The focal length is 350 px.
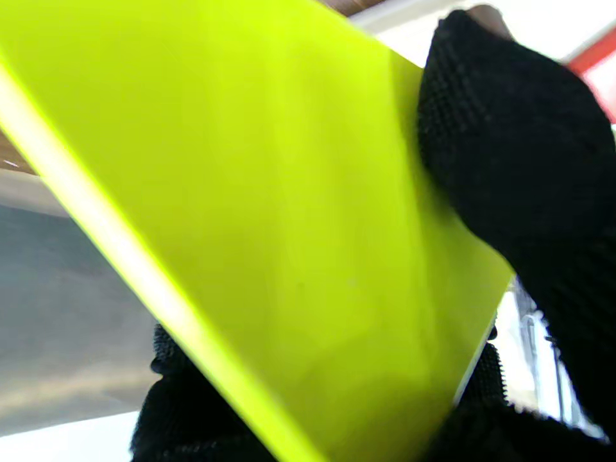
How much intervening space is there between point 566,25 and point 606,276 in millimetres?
111

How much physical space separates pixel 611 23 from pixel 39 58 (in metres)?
0.161

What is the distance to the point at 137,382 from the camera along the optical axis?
38.5 centimetres

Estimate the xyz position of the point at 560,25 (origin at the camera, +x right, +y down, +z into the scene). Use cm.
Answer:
(8.7, -7.1, 11.3)

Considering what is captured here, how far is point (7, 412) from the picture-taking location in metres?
0.311

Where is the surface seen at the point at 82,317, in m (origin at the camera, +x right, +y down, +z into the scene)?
(-0.224, 0.086, 0.367)

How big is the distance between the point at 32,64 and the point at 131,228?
27mm

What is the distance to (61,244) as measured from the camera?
36.7 cm

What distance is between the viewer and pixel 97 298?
0.381 metres

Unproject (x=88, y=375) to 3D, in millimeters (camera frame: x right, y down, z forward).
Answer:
(-213, 140, 358)

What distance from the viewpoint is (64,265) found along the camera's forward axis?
1.201ft

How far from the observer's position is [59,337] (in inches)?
13.77

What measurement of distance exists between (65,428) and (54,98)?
38.7 centimetres

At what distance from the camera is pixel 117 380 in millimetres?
373

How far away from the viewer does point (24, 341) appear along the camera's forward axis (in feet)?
1.088

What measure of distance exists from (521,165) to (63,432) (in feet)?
1.382

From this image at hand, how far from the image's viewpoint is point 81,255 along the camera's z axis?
1.242 ft
